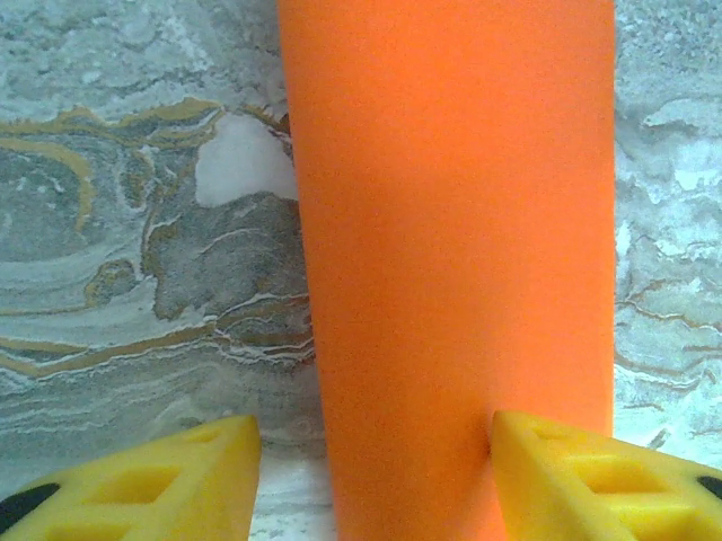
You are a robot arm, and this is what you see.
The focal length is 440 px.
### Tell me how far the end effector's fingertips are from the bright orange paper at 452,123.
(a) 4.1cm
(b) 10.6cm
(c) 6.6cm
c

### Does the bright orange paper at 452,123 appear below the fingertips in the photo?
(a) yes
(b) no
b

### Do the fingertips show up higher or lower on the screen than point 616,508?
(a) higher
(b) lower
a

